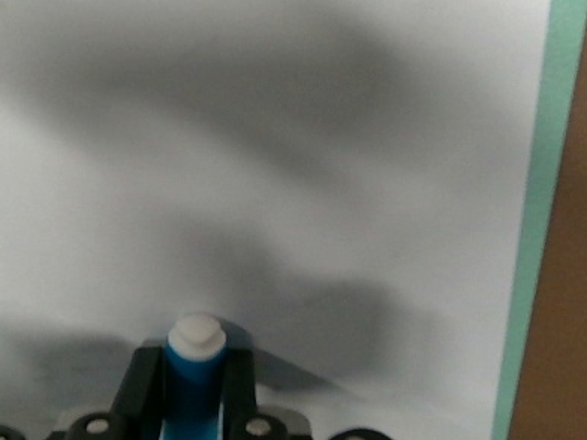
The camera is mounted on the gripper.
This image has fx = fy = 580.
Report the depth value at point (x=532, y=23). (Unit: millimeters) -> Approx. 132 mm
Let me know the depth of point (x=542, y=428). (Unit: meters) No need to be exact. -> Approx. 0.18 m
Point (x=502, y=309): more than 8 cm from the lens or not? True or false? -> True
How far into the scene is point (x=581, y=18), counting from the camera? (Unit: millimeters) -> Approx. 133 mm
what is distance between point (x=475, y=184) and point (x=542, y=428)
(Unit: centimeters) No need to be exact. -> Approx. 8 cm
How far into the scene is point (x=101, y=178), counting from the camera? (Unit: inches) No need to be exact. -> Approx. 6 in
